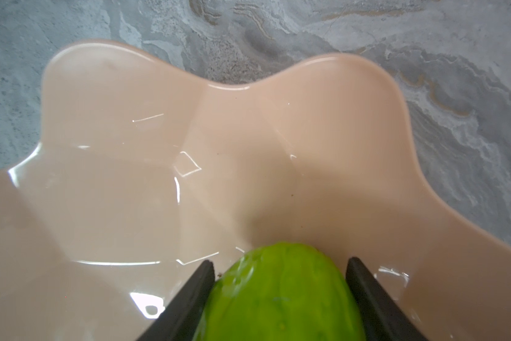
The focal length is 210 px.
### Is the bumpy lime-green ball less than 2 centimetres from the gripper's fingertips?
no

